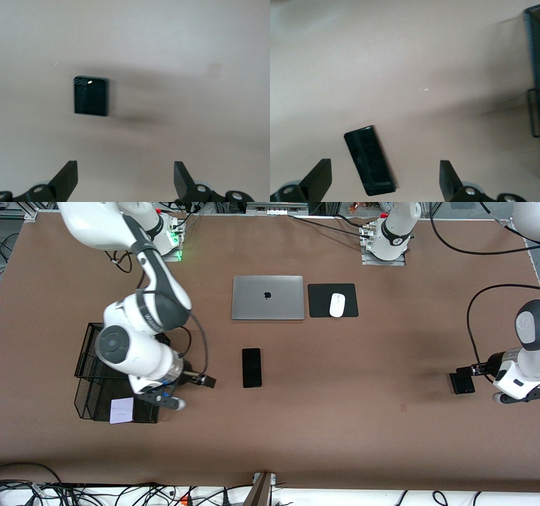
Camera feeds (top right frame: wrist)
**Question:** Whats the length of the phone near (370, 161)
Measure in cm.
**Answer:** 16.1 centimeters

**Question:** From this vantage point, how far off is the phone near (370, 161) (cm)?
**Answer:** 40.7 centimeters

